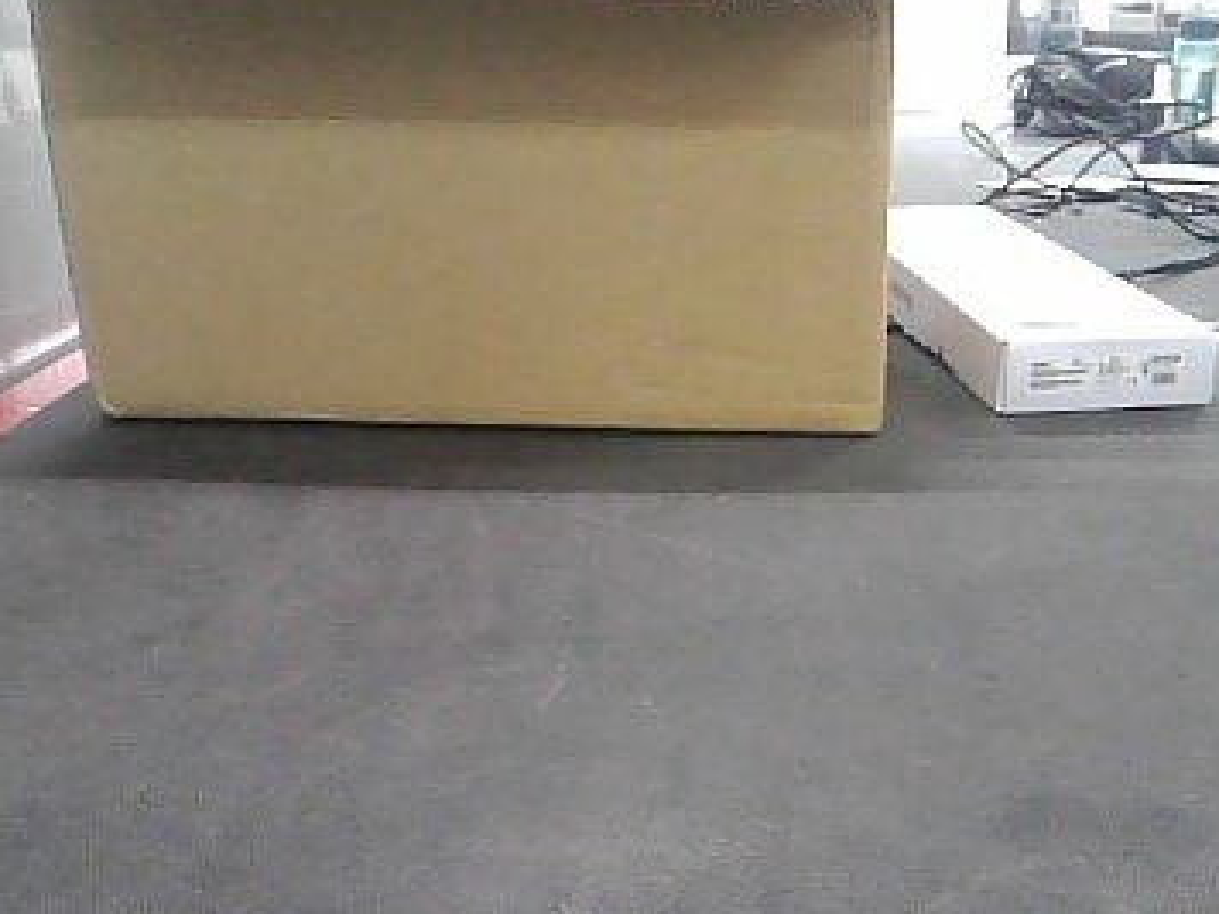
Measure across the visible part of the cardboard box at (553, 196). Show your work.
True size ≈ 44.3 cm
Edge pixels: (63, 196), (885, 196)
Size in pixels = 885 - 63 = 822 px
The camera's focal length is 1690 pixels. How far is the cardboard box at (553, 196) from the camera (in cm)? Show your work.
Depth = focal length × true size / size in pixels = 1690 × 44.3 / 822 = 91.1 cm
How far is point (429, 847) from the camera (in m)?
0.52
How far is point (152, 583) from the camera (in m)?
0.73
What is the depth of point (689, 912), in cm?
48.4
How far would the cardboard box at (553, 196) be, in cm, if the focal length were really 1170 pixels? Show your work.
Depth = focal length × true size / size in pixels = 1170 × 44.3 / 822 = 63.1 cm
